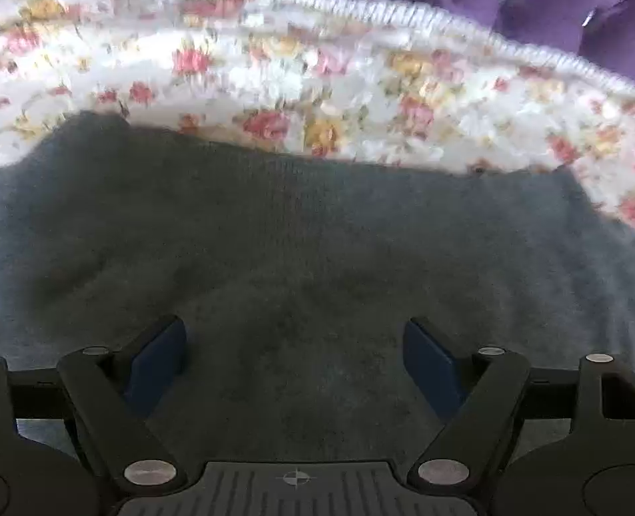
Is the surface at [64, 225] nearer than 3 inches to the camera or not? no
Could you tell me how far apart the surface at [492, 240] and the surface at [474, 471] really are in inches? Tell me briefly. Straight line: 6.7 inches.
Can you tell how far the grey-blue knit garment at [275, 261] is from the camera in inches? Answer in a sentence. (Use "N/A" if it's out of view.) It's about 7.4 inches away.
